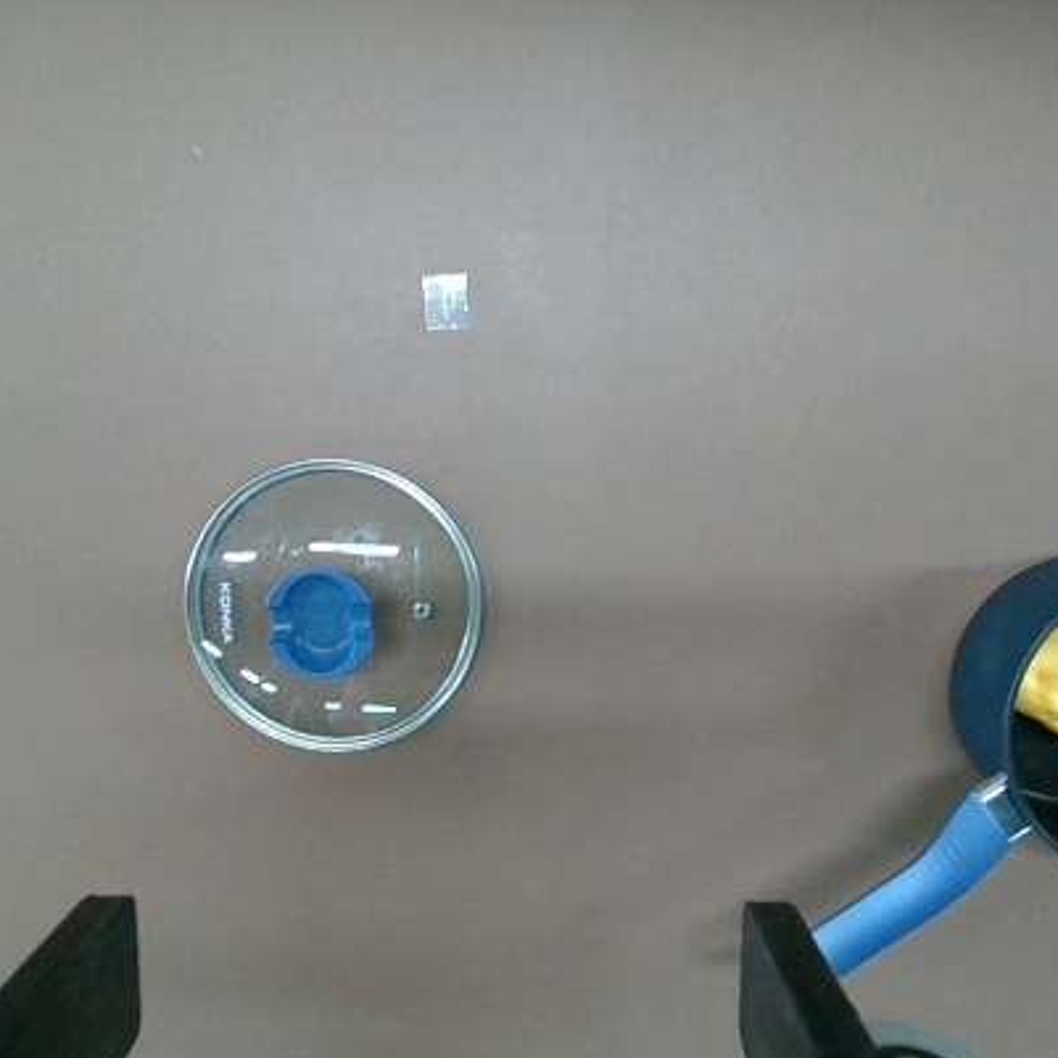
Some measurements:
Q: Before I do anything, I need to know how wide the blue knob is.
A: 0.052 m
